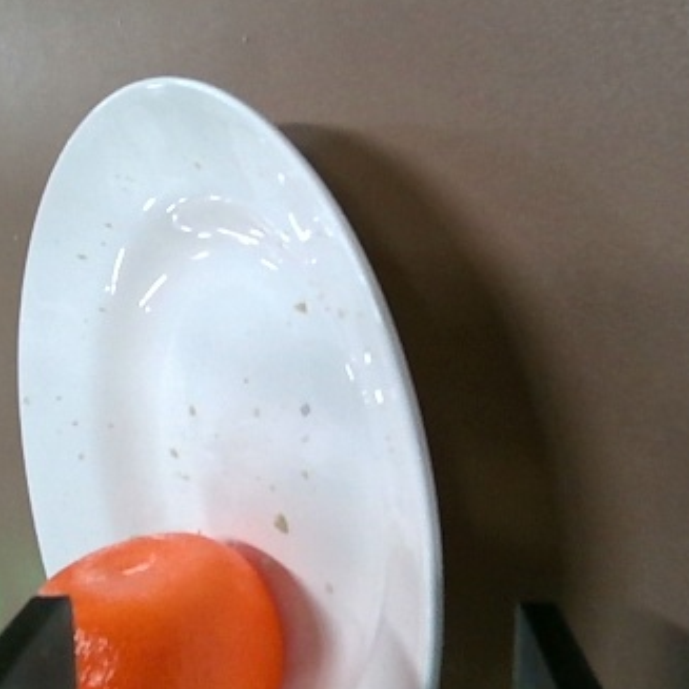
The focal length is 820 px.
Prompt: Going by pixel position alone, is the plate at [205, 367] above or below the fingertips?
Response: Above

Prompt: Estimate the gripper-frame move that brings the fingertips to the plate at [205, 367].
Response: Left by 36 mm; up by 35 mm; forward by 102 mm

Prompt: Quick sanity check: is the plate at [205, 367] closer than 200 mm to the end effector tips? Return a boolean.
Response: True

